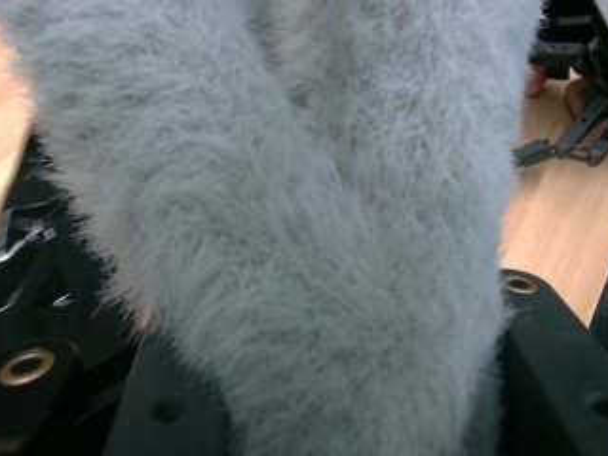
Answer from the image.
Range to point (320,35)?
6.6 cm
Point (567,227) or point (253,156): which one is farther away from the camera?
point (567,227)
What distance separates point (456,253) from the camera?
6.3 cm
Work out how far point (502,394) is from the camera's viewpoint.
6.6 cm
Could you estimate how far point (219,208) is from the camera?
6.1 cm
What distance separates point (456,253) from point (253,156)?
3.4 cm
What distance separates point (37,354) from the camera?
6.4 cm
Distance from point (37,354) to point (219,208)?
3.8 cm
